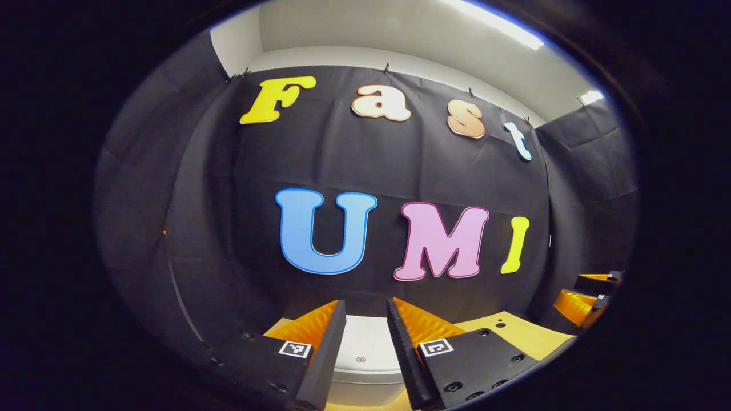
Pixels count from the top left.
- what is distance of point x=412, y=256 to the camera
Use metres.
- The distance from the camera to point x=412, y=256 is 0.572 metres.
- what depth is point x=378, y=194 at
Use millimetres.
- The camera is separated from point x=378, y=194 by 568 millimetres.
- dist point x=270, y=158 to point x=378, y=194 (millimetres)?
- The real-world distance between point x=270, y=158 and point x=378, y=194 is approximately 390 millimetres.
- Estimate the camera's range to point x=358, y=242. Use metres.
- Point x=358, y=242 lies at roughly 0.558 metres from the camera.
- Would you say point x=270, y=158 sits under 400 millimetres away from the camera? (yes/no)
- no
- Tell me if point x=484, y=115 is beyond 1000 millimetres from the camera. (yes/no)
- no
